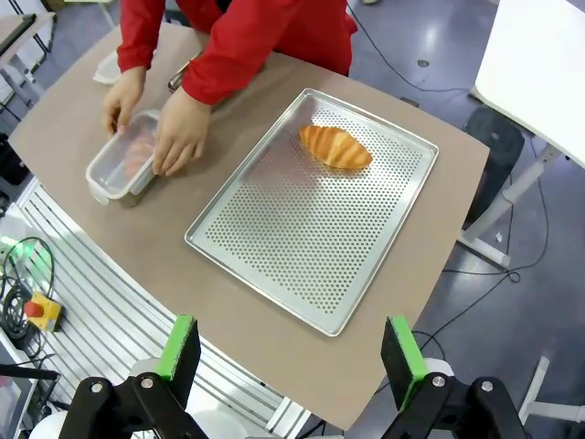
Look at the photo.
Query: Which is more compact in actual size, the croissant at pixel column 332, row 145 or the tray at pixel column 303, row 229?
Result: croissant
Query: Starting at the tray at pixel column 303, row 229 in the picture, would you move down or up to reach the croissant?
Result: up
